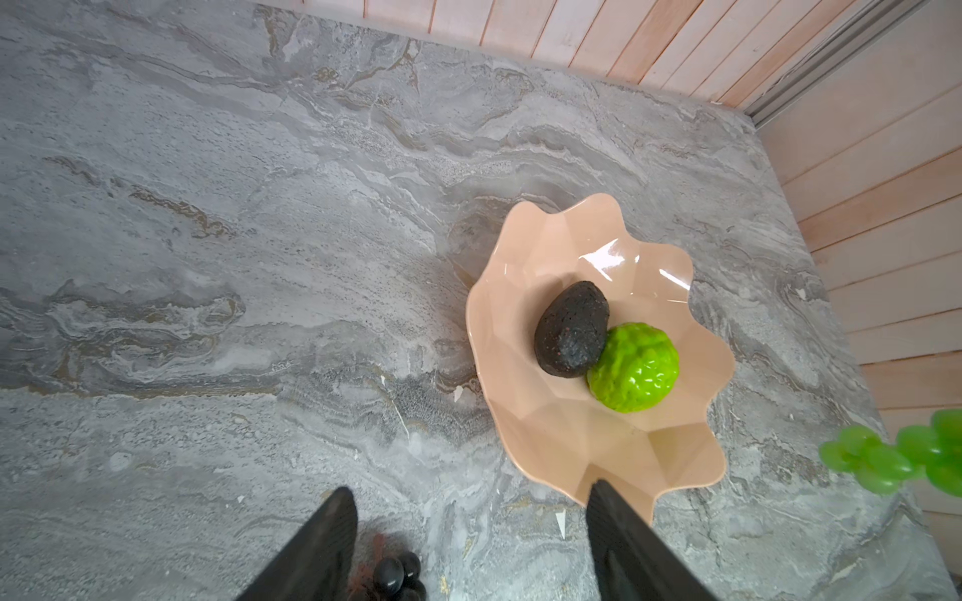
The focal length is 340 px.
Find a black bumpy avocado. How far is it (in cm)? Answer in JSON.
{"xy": [572, 324], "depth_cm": 27.1}
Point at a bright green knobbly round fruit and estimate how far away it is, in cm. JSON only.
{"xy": [633, 376], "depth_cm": 26.6}
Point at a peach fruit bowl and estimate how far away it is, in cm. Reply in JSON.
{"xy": [572, 443], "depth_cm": 28.0}
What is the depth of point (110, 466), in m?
0.200
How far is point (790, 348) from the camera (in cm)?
45.1
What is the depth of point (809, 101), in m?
0.579
